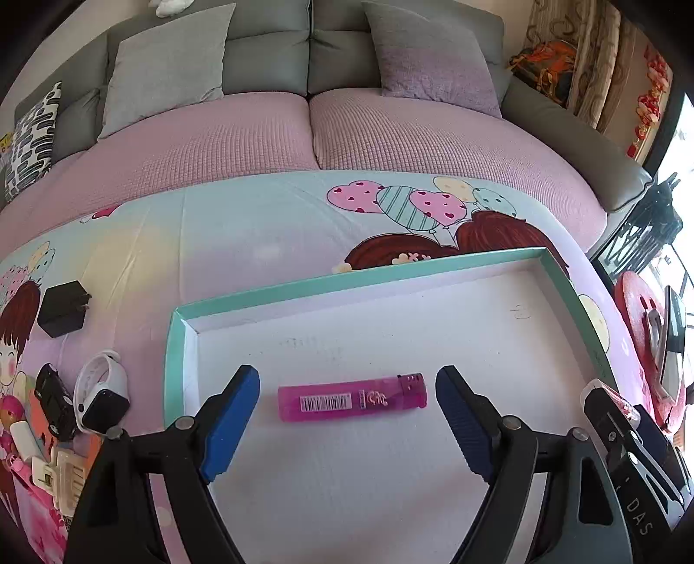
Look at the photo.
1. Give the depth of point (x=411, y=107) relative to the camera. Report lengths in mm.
464mm
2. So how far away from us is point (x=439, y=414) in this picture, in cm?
14.0cm
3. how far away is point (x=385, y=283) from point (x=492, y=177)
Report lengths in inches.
13.7in
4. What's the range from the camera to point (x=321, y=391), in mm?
136mm
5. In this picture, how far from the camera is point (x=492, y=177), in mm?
360mm
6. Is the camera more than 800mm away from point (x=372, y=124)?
no
